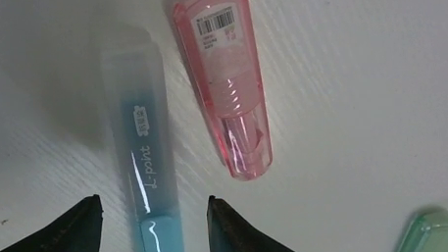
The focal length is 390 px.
[request] How far is the fingertip position from the pink marker at (224, 79) in inches? Round it.
[reply] 2 inches
